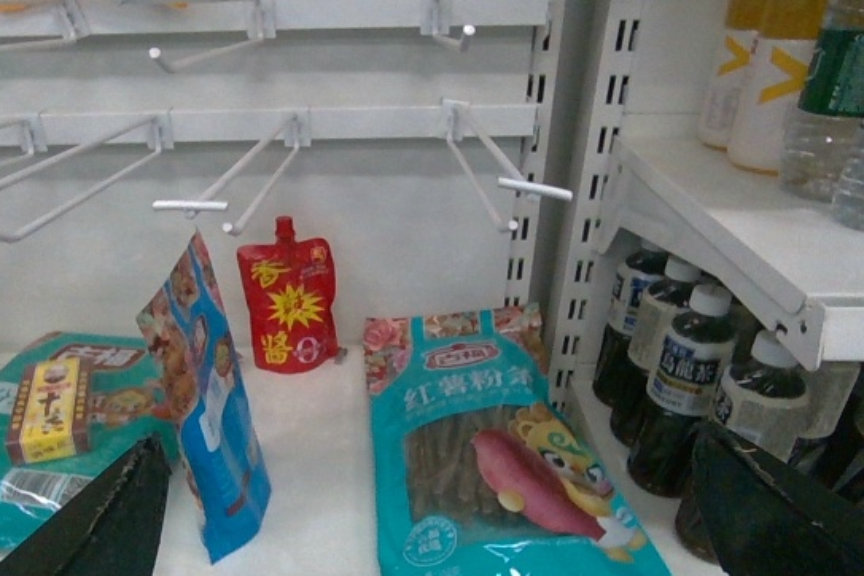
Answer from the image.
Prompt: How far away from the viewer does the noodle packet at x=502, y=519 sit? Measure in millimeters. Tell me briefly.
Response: Depth: 466mm.

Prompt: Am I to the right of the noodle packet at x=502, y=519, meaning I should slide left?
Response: no

